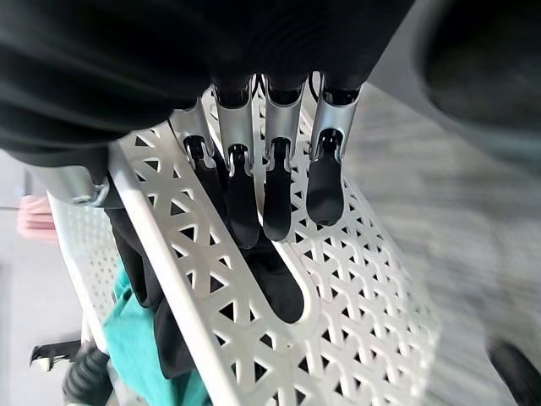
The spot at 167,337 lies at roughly 14cm from the camera.
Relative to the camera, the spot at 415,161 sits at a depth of 78cm.
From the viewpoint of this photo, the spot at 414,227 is 78cm away.
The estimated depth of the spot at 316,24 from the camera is 6cm.
